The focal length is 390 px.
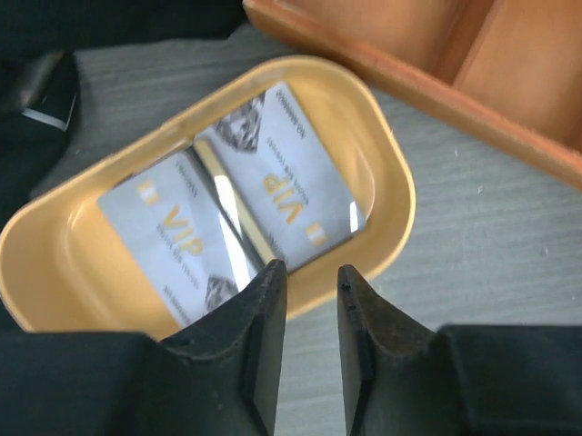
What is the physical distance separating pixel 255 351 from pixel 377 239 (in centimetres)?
13.4

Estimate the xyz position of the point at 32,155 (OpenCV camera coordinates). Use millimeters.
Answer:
(-125, -30, 198)

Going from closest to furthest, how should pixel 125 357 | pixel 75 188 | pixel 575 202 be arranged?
pixel 125 357
pixel 75 188
pixel 575 202

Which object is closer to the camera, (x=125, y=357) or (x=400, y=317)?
(x=125, y=357)

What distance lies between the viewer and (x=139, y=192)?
20.2 centimetres

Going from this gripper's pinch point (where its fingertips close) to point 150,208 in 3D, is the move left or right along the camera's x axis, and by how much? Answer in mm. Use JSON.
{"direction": "left", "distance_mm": 78}

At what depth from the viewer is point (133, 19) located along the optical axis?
0.559 ft

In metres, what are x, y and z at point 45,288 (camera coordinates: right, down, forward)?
(-0.121, 0.035, 0.200)

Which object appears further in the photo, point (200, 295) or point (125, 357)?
point (200, 295)

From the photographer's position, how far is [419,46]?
0.191 m

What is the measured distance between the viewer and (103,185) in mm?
200

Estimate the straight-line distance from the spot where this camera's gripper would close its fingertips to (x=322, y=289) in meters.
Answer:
0.045

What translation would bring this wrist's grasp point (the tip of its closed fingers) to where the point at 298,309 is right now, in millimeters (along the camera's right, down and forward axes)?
(-3, 24, 37)

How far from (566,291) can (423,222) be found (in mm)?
97

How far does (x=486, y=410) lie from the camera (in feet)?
0.095

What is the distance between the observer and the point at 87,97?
207 millimetres

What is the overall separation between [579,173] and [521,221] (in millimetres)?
53

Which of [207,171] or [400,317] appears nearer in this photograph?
[400,317]

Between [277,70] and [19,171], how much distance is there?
135mm

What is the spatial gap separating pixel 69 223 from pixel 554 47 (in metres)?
0.260

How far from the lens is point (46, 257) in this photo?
20.3 cm

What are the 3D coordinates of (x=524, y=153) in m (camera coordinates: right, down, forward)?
(0.110, -0.030, 0.178)

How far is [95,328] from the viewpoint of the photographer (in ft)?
0.706

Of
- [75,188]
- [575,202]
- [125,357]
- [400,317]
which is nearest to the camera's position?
[125,357]

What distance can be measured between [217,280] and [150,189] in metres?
0.058

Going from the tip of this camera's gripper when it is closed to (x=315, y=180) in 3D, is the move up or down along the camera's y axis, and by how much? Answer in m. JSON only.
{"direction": "up", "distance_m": 0.038}

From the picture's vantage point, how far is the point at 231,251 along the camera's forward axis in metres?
0.208
